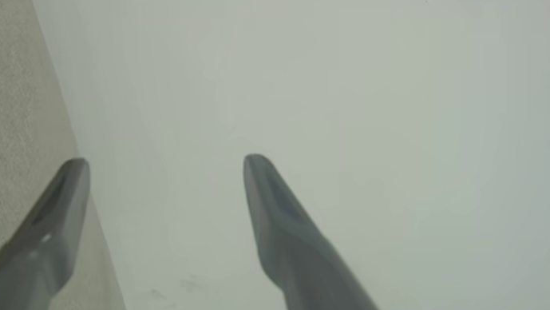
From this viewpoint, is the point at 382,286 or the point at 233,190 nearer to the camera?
the point at 233,190

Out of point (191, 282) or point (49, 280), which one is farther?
point (191, 282)

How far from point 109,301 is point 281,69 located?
17.33 inches

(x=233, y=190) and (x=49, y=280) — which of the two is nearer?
(x=49, y=280)

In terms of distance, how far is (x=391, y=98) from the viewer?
743 millimetres

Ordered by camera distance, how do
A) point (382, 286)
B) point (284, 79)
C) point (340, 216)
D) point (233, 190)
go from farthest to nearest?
point (382, 286)
point (340, 216)
point (233, 190)
point (284, 79)

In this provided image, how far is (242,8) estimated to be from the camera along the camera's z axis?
58.8 cm

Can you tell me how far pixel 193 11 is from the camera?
1.875 ft

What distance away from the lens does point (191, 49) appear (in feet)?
1.981

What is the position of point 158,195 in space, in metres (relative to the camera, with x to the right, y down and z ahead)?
(-0.231, 0.082, 0.756)

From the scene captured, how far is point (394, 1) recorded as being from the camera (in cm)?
64.0

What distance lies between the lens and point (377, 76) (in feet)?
2.330

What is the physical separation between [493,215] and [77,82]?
0.915 metres

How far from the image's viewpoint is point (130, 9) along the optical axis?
21.51 inches

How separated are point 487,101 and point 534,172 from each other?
23.8cm

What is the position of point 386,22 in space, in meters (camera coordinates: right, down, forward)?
(0.171, -0.208, 0.658)

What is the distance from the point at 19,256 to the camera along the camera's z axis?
0.066 meters

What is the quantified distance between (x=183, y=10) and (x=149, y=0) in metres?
0.053

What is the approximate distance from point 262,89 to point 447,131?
14.59 inches

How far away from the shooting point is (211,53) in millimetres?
616

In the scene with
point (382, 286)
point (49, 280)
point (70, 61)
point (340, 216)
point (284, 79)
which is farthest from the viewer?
point (382, 286)

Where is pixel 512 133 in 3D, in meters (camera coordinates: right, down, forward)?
(0.441, -0.042, 0.847)

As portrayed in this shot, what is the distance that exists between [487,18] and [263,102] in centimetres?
37.5
